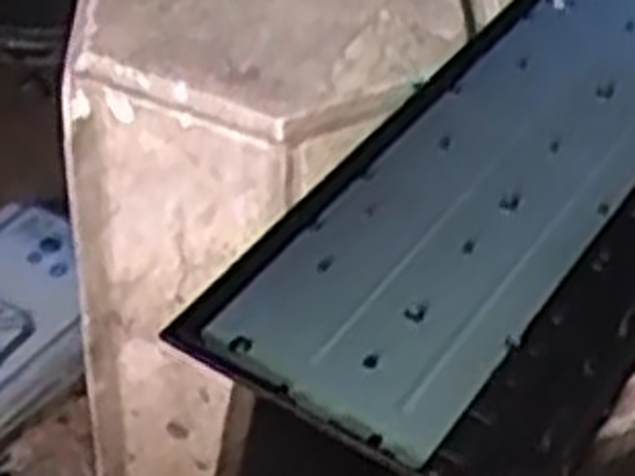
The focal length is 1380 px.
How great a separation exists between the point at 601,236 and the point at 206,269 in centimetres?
20.1

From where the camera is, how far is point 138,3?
659 mm

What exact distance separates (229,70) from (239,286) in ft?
0.486

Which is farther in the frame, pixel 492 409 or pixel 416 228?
pixel 416 228

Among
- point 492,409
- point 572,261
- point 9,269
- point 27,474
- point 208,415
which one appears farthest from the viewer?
point 9,269

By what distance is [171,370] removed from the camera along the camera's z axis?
69.0 centimetres

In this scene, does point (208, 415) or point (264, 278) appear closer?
point (264, 278)

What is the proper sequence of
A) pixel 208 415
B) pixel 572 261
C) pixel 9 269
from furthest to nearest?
pixel 9 269 > pixel 208 415 > pixel 572 261

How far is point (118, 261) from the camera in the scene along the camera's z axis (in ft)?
2.187

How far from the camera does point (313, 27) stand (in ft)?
2.124

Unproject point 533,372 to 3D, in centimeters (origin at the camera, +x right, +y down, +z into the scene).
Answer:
(7.7, 4.8, 48.7)

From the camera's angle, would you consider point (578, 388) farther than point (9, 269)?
No

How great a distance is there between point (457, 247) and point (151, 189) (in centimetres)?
17.3

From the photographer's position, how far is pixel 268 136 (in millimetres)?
604

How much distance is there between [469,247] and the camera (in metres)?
0.531

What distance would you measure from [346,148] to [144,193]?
0.363ft

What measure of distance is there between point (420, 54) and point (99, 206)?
0.165m

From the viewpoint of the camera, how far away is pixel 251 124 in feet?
1.983

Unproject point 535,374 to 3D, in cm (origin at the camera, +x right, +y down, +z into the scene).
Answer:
(7.7, 4.9, 48.6)

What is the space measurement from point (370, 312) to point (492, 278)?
1.94 inches

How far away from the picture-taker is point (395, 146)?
0.570m

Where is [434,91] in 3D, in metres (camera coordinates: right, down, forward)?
(0.051, -0.064, 0.598)

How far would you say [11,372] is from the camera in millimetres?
795
